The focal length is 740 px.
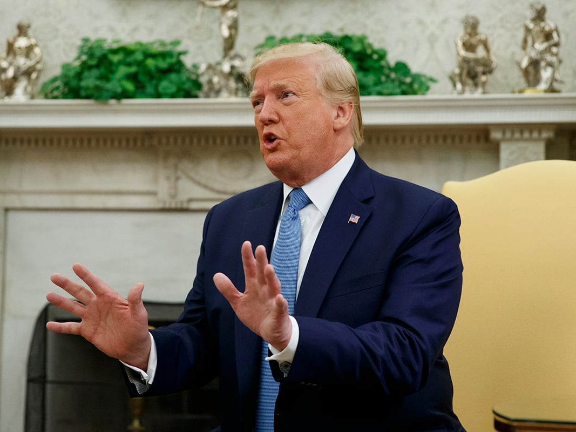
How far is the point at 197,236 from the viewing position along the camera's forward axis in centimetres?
363

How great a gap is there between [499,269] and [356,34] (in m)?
1.95

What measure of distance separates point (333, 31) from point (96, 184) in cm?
137

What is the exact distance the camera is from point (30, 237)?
3.71 metres

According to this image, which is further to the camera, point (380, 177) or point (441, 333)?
point (380, 177)

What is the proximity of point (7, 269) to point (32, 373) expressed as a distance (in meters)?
0.54

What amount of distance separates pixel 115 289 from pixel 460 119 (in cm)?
182

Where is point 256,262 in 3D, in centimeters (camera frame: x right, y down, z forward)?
(-5, 7, 115)

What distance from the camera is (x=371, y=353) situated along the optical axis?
125 cm

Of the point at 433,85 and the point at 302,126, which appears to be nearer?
the point at 302,126

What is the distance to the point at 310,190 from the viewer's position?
162 centimetres

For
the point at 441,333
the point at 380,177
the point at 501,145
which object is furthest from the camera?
the point at 501,145

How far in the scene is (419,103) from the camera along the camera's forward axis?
3168 mm

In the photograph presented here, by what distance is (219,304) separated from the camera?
63.7 inches

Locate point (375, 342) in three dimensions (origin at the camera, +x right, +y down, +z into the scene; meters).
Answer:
(0.15, 0.22, 1.27)

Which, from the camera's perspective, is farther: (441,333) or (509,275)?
(509,275)

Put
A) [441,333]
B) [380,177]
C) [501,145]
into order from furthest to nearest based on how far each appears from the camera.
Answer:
[501,145]
[380,177]
[441,333]

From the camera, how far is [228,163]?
140 inches

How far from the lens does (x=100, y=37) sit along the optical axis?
3.67m

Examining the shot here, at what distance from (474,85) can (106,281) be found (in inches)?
77.4

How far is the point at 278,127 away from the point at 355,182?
21 centimetres

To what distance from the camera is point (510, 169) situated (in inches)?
76.3

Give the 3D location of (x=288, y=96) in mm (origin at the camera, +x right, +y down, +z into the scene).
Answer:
(0, -257, 1596)
